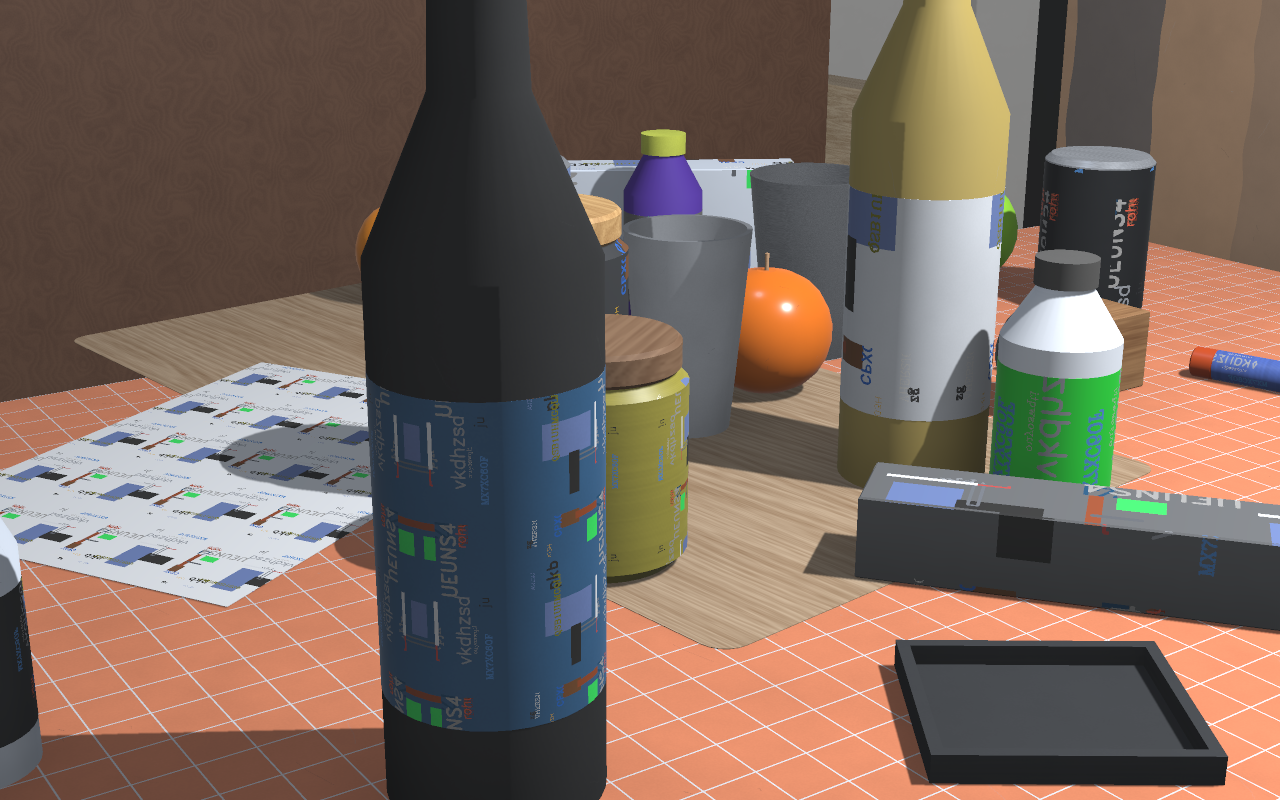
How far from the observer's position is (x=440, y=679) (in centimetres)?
52.9

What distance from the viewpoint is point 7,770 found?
1.883 ft

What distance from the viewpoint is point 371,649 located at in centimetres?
67.4

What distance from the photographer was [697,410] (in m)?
0.912

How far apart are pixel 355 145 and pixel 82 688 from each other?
85.4cm

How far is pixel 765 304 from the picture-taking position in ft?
3.133

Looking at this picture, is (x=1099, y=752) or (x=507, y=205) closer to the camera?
(x=507, y=205)

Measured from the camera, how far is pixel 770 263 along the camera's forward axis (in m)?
1.046

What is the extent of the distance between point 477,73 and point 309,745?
25.7 centimetres

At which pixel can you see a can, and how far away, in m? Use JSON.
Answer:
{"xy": [1101, 213], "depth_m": 1.126}

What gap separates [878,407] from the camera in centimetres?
82.8

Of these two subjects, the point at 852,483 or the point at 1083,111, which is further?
the point at 1083,111

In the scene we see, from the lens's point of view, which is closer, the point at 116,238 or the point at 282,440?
the point at 282,440

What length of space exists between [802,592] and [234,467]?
321 mm

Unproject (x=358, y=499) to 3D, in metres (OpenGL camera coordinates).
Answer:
(-0.140, -0.049, -0.829)

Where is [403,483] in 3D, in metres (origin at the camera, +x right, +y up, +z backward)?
(-0.073, -0.026, -0.514)

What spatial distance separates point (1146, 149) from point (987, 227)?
63.5 centimetres

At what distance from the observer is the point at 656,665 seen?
66.2 centimetres
